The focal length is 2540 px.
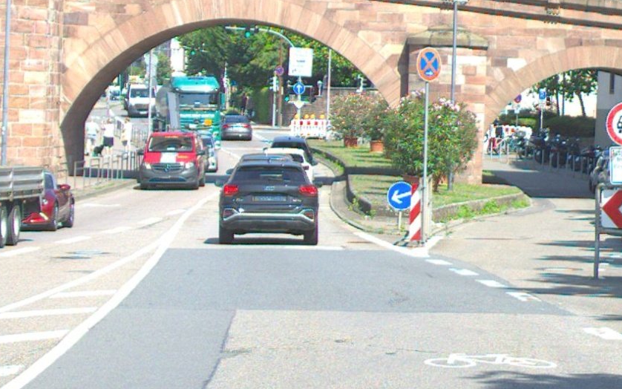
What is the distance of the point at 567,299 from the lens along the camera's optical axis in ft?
86.9

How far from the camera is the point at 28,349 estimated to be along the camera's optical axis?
744 inches

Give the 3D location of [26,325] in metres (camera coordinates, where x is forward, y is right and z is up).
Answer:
(21.33, -2.37, -1.08)

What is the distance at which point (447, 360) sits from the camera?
18.5m

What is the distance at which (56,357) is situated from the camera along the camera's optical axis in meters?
18.3

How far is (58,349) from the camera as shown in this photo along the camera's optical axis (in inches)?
746

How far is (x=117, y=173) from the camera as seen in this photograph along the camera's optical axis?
79.7 metres

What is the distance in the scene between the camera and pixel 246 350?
1920cm

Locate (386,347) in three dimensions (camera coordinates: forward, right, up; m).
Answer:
(19.47, 0.57, -1.16)

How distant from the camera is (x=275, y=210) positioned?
146 feet

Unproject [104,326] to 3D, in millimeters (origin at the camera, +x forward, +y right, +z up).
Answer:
(21521, -1740, -1104)

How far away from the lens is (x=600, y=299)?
2648 cm
